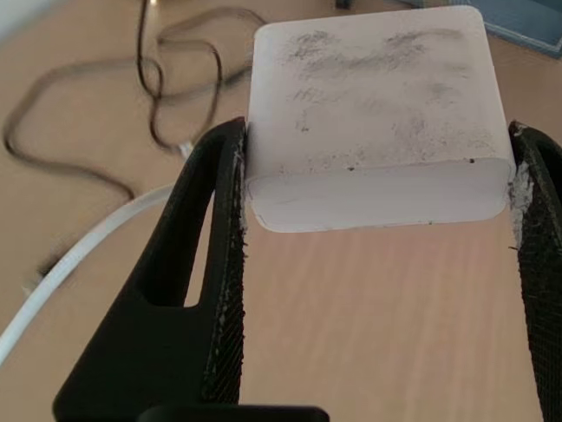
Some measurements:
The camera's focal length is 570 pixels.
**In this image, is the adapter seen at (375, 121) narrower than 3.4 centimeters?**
no

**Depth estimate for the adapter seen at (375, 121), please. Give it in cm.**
about 12 centimeters

